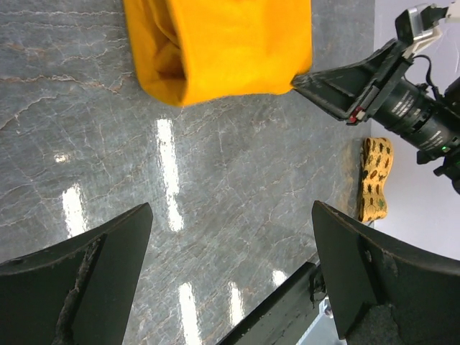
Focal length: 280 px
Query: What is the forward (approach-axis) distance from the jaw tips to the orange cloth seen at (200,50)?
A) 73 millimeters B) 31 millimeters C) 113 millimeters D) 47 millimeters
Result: C
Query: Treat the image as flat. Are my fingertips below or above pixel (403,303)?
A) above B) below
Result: A
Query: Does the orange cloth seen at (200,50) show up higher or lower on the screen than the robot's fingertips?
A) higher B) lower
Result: A
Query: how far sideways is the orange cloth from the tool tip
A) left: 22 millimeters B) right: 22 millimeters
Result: A
